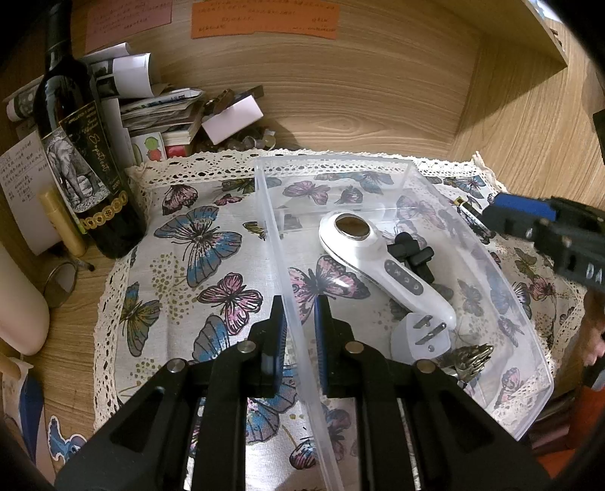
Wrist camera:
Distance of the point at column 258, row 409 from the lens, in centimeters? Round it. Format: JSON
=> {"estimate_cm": 12}
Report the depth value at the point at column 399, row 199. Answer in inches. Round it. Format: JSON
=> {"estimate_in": 10}
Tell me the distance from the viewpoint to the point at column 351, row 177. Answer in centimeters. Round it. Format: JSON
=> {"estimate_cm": 21}
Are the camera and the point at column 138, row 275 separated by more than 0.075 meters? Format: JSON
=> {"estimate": true}
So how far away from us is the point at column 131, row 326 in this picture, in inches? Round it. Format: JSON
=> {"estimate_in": 6}
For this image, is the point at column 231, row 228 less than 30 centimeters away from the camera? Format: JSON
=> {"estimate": true}
